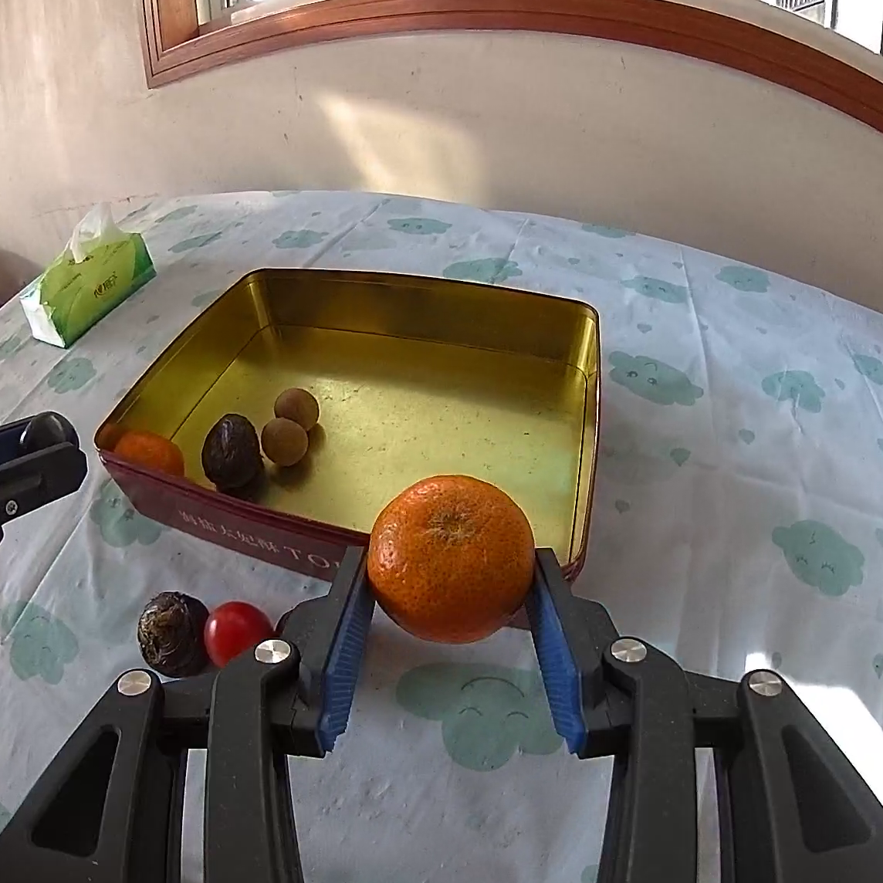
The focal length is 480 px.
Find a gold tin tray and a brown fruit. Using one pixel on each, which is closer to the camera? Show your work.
Gold tin tray: pixel (431, 377), depth ≈ 29.1 cm
Brown fruit: pixel (285, 442), depth ≈ 23.2 cm
Compare the depths: 23.2 < 29.1
Closer to the camera: brown fruit
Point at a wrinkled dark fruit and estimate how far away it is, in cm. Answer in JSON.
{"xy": [174, 620], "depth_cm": 15.9}
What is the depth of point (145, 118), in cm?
65.1
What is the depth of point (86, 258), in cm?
33.8
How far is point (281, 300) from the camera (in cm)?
31.7
